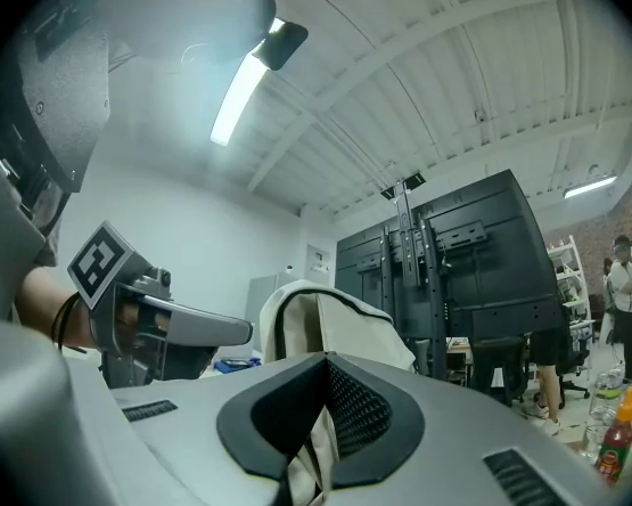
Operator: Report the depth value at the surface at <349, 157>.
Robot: 2.10 m.
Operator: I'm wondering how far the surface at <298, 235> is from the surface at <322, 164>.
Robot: 1.15 m.
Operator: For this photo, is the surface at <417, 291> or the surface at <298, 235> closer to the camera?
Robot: The surface at <417, 291>.
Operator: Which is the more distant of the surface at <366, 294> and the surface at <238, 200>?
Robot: The surface at <238, 200>.
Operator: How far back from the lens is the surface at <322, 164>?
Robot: 2.24 m.
